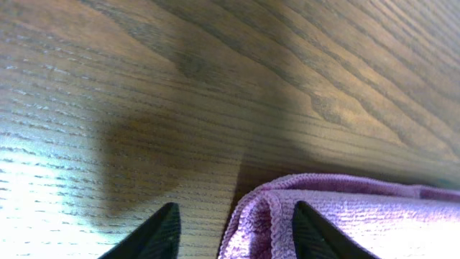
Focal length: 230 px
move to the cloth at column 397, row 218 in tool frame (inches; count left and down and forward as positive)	-3.7, 1.1, 0.9
